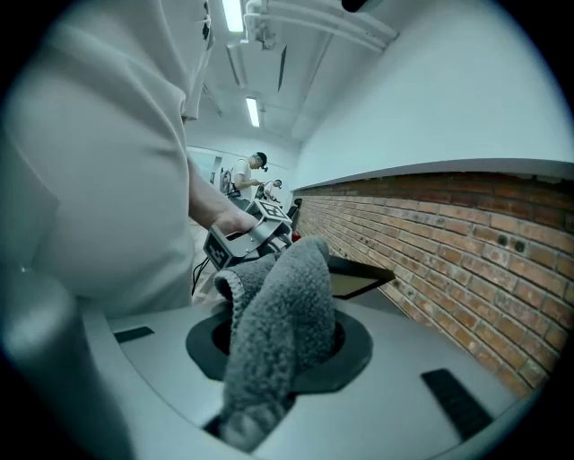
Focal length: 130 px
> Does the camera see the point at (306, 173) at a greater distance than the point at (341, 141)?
Yes.
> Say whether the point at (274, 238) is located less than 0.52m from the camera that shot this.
Yes.
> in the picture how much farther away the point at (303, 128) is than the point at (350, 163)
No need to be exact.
About 2.1m.
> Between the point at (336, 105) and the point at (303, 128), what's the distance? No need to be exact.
About 1.8m.
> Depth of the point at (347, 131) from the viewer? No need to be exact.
About 1.2m.
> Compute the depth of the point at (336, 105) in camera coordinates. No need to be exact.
About 1.6m.
